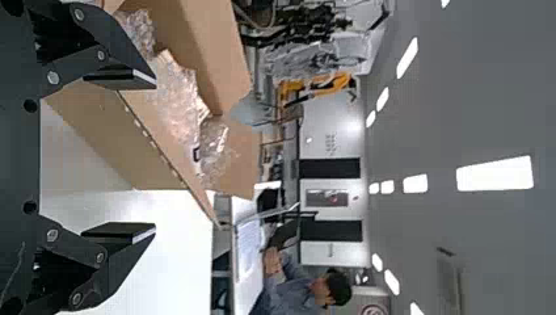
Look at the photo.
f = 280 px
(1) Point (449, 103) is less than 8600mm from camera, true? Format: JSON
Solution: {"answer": true}
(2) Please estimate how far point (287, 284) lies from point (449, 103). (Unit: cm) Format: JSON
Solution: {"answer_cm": 325.2}
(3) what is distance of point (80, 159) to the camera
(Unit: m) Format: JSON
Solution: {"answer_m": 0.314}
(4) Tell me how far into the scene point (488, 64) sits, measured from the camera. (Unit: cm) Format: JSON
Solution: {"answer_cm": 286.0}
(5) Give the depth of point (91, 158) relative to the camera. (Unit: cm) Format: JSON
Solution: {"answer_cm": 32.8}
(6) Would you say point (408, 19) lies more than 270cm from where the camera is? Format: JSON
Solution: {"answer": true}
